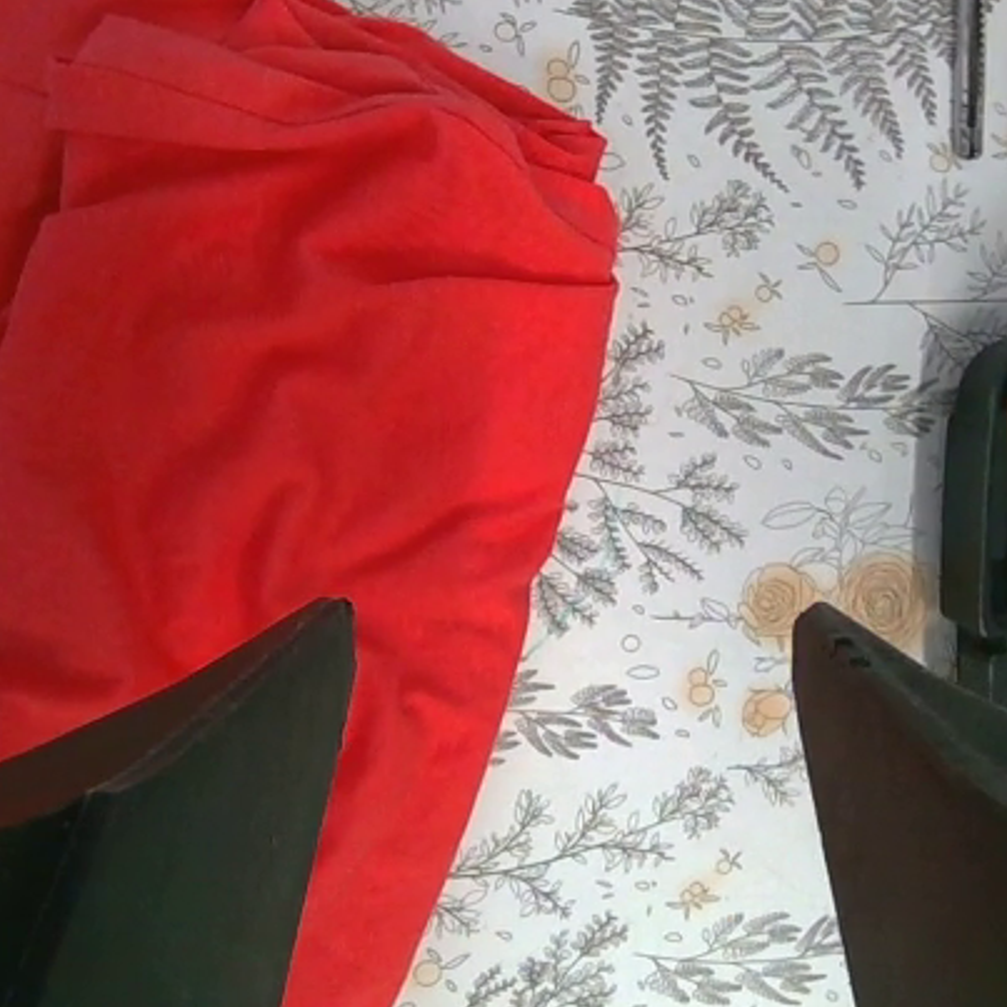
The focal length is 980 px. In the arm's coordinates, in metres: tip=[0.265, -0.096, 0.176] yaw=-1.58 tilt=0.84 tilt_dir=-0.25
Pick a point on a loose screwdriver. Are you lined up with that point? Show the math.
Loose screwdriver: at (963, 33)
Spot straight below the gripper: (451, 526)
Error right in the picture ≈ 0.183 m
Error up in the picture ≈ 0.170 m
Picture right, in the arm's axes = (cos(yaw), sin(yaw)) = (cos(-1.58), sin(-1.58)) = (-0.009, -1.000)
Picture up, in the arm's axes = (-sin(yaw), cos(yaw)) = (1.000, -0.009)
Move = error right × picture right + error up × picture up = 0.183 × (-0.009, -1.000) + 0.170 × (1.000, -0.009) = (0.168, -0.185) m
Goal = tip + move = (0.265, -0.096) + (0.168, -0.185) = (0.433, -0.281) m
Distance to move = √(0.168² + (-0.185)²) = 0.250 m
Lined up (within 0.02 m)? 0.250 ≥ 0.02, so no
